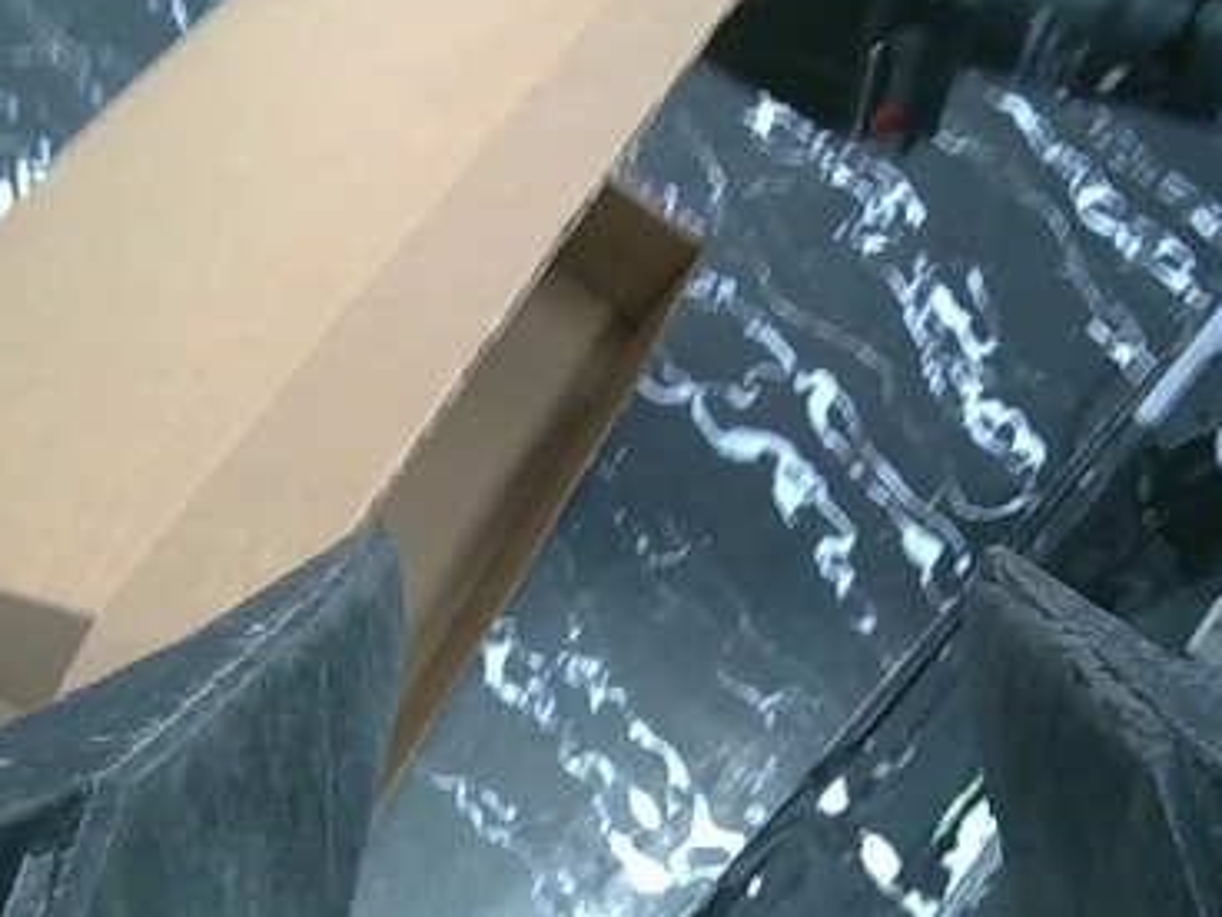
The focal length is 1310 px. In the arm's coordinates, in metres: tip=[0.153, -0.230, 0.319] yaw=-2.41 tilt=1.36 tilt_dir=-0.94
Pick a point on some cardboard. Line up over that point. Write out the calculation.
Cardboard: at (337, 280)
Spot straight below the gripper: (287, 870)
Offset right in the image: about -0.031 m, ignoring height (the point only appears right of the landing spot because of the viewpoint)
Offset up in the image: about 0.095 m
Image right, in the arm's axes = (cos(yaw), sin(yaw)) = (cos(-2.41), sin(-2.41)) = (-0.744, -0.668)
Image up, in the arm's axes = (-sin(yaw), cos(yaw)) = (0.668, -0.744)
Move = offset right * image right + offset up * image up = -0.031 * (-0.744, -0.668) + 0.095 * (0.668, -0.744) = (0.087, -0.050) m
New position = tip + move = (0.153, -0.230) + (0.087, -0.050) = (0.240, -0.280) m
Distance to move = sqrt(0.087^2 + (-0.050)^2) = 0.100 m
Lined up already (within 0.02 m)? 0.100 >= 0.02, so no
